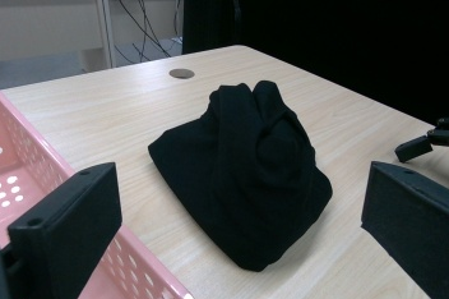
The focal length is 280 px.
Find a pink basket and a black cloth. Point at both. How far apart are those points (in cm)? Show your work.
Pink basket: at (8, 169), depth ≈ 29.4 cm
Black cloth: at (234, 159), depth ≈ 22.1 cm
Difference in the image plane ≈ 23.8 cm
Depth difference = 29.4 − 22.1 = 7.3 cm
Straight-line distance = √(difference in the image plane² + depth difference²) = √(23.8² + 7.3²) = 24.9 cm
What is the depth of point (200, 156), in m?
0.286
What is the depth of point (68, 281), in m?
0.065
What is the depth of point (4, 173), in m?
0.290
